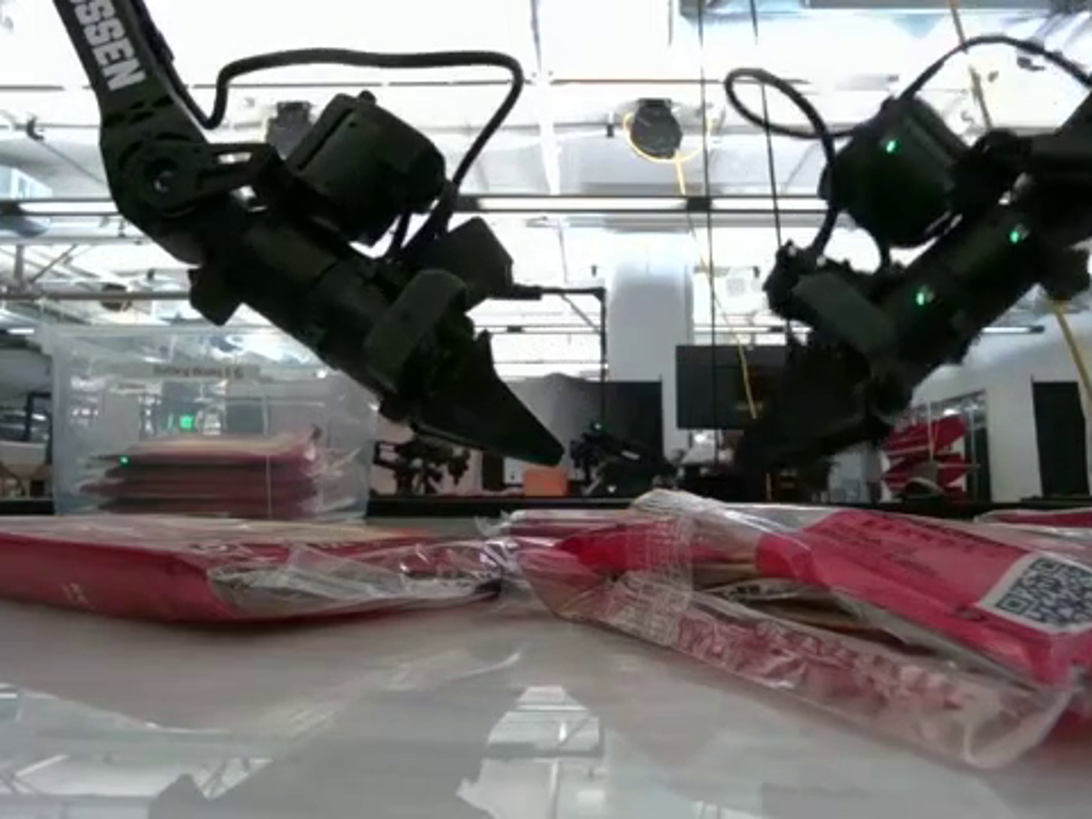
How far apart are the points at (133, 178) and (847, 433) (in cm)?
41.8
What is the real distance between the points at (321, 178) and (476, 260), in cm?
9.4
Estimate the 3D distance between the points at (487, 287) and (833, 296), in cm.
19.2
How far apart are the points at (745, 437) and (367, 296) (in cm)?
22.4
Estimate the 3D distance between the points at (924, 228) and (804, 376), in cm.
11.3
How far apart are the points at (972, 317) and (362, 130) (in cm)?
35.0
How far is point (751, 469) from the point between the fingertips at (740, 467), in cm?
1.6
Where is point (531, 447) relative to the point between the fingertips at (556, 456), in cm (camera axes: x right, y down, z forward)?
-1.3, -0.6, -1.0
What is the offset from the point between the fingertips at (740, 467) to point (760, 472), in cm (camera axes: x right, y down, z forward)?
1.5, 0.4, 1.0
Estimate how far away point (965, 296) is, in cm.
40.6
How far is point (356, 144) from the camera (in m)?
0.404
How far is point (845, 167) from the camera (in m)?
0.437
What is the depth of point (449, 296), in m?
0.324
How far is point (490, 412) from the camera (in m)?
0.394
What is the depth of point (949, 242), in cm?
41.7
